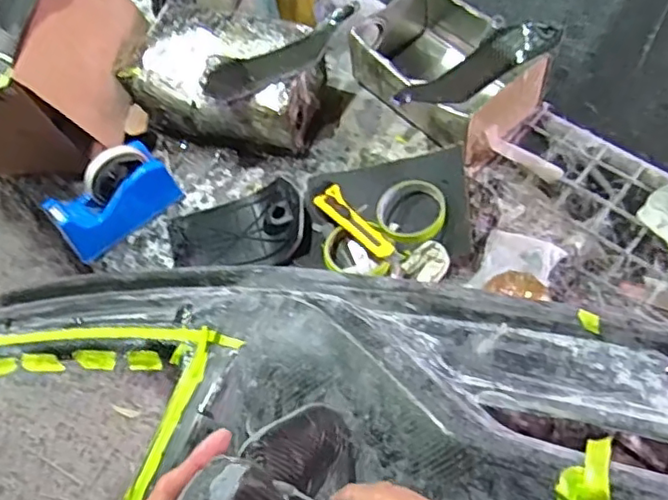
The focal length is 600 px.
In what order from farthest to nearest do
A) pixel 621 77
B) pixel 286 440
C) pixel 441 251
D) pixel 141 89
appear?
1. pixel 621 77
2. pixel 141 89
3. pixel 441 251
4. pixel 286 440

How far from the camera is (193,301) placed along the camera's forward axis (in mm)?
619

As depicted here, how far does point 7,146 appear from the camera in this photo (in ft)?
2.759

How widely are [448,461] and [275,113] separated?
0.511m

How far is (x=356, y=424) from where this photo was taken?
531mm

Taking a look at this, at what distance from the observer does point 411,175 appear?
0.791 metres

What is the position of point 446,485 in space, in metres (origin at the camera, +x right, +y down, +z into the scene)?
(0.091, 0.190, 0.486)

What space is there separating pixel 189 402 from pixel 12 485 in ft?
3.706

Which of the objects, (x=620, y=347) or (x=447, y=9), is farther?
(x=447, y=9)

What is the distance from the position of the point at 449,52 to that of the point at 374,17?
0.153m

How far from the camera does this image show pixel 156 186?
823 millimetres

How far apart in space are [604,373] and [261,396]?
317 millimetres

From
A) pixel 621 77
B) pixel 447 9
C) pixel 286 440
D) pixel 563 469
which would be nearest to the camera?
pixel 286 440

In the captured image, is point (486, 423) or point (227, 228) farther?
point (227, 228)

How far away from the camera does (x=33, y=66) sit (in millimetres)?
724

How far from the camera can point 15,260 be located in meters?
1.750

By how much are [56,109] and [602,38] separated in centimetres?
123.2

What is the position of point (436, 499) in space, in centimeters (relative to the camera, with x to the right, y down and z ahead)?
(8.3, 20.2, 48.8)

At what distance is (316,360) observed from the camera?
22.07 inches

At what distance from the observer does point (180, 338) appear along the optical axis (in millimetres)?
596

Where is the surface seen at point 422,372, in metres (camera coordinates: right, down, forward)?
(0.077, 0.107, 0.526)

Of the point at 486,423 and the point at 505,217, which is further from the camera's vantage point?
the point at 505,217

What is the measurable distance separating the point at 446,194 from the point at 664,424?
0.366m
